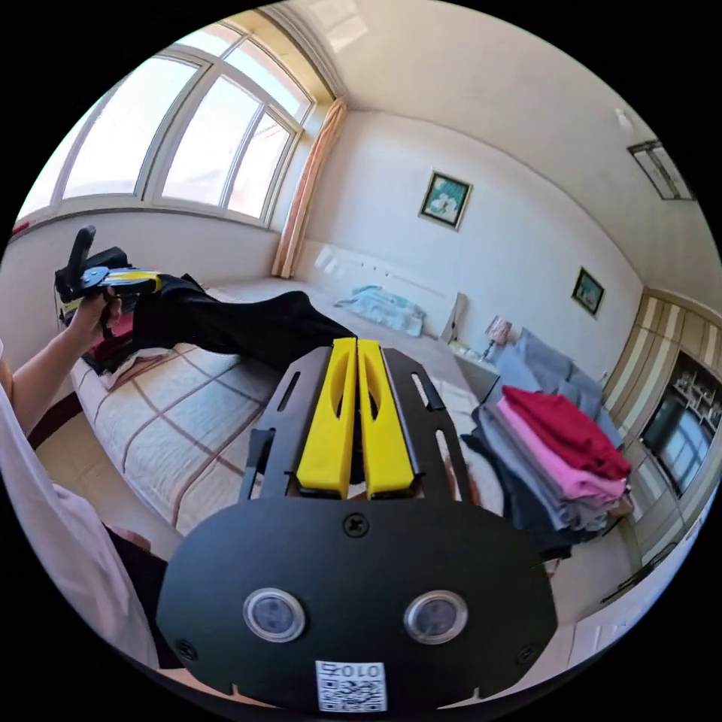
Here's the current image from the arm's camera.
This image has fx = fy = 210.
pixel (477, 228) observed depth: 1.854 m
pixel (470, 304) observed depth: 2.171 m
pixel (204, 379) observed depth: 0.555 m
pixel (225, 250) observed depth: 1.422 m
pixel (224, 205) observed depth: 1.313 m
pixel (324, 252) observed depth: 2.265 m
